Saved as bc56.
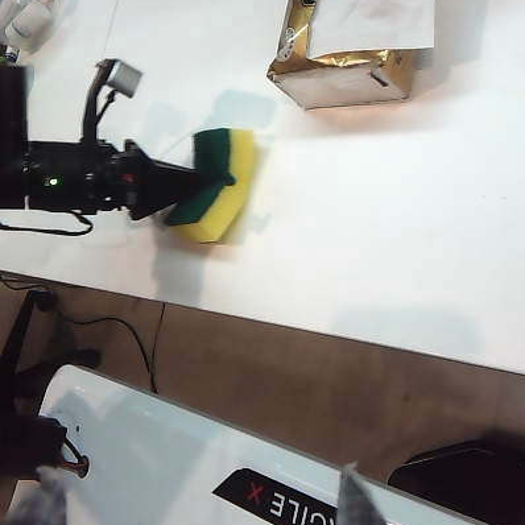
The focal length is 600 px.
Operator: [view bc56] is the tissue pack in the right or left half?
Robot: Right
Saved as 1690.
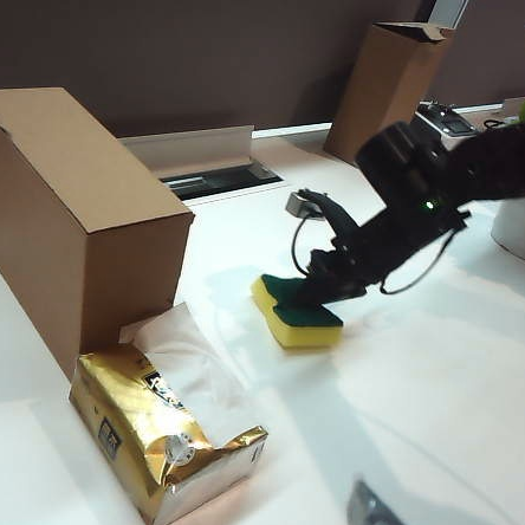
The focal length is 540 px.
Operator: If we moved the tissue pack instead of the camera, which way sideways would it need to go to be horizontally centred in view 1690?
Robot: Right
